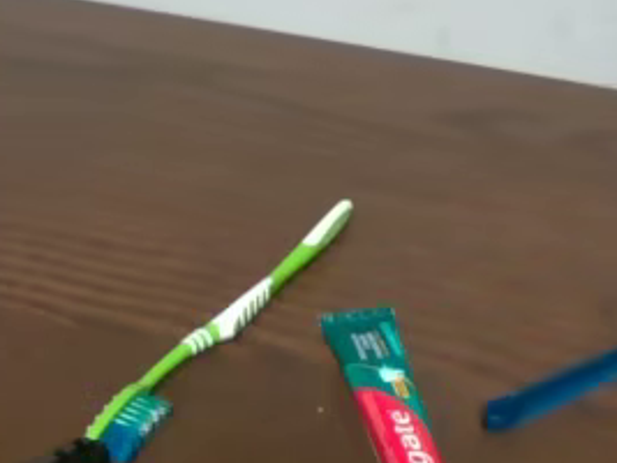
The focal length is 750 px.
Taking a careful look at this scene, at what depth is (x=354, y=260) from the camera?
38.6 centimetres

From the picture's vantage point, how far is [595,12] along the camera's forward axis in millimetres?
539

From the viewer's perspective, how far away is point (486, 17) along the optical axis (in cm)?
56.6

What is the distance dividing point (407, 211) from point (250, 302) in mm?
119

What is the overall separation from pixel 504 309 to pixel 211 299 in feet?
0.454

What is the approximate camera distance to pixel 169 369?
1.051ft

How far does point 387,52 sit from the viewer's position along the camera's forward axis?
23.86 inches

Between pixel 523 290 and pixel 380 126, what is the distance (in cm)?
17.8

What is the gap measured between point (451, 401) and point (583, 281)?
4.48 inches

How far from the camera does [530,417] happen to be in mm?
302

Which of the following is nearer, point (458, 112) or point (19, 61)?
point (458, 112)

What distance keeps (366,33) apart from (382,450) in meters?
0.406

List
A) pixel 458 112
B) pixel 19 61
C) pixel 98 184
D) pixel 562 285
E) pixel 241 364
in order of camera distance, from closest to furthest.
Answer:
1. pixel 241 364
2. pixel 562 285
3. pixel 98 184
4. pixel 458 112
5. pixel 19 61

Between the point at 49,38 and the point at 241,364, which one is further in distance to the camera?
the point at 49,38

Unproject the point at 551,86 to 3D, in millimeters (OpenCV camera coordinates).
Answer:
(191, -114, 568)

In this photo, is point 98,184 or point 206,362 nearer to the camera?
point 206,362

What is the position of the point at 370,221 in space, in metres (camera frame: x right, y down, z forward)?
(0.035, -0.006, 0.415)

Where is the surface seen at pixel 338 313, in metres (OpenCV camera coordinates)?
(0.015, 0.038, 0.354)

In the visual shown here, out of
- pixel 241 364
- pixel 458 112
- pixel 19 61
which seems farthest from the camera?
pixel 19 61

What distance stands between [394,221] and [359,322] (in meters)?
0.097

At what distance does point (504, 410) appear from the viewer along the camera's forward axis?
0.973ft

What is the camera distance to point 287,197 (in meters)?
0.430

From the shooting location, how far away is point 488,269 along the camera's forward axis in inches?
15.06
